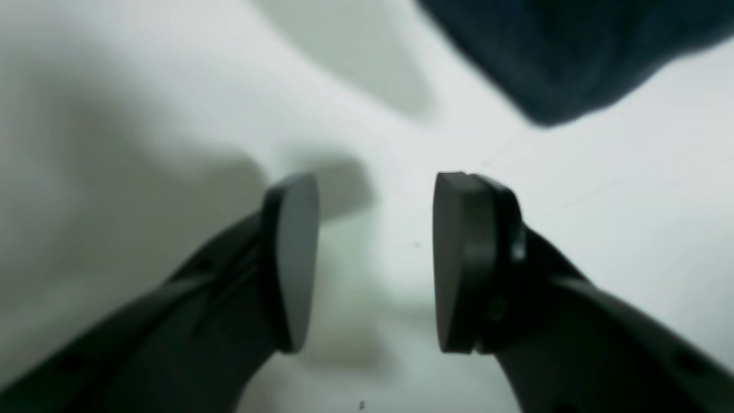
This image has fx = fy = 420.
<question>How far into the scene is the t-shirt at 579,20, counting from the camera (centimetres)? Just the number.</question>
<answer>15.7</answer>
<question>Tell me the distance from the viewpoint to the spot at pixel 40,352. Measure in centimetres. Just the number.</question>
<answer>17.9</answer>
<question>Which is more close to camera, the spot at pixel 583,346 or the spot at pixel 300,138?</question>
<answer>spot at pixel 583,346</answer>
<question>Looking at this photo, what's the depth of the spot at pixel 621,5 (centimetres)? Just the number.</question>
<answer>15.4</answer>
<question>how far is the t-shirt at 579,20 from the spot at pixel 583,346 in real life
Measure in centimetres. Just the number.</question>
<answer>13.7</answer>
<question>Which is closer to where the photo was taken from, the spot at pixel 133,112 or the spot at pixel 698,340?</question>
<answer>spot at pixel 698,340</answer>
